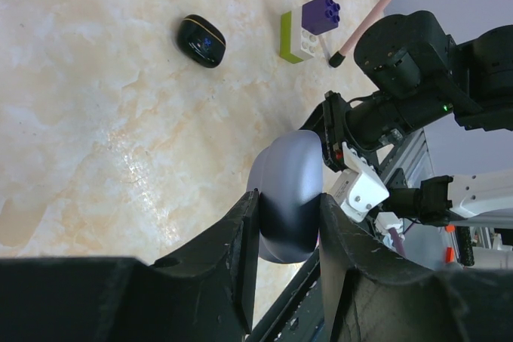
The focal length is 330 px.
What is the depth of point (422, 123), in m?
0.334
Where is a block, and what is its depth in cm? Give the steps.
Pixel: (321, 10)
Endpoints: (302, 15), (338, 15)
Apparent size = 338 − 302 = 36 px
Real size ≈ 4.9 cm
Depth = focal length × real size ÷ apparent size = 330 × 4.9 ÷ 36 = 44.9 cm
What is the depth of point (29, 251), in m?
0.232
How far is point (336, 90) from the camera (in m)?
0.573
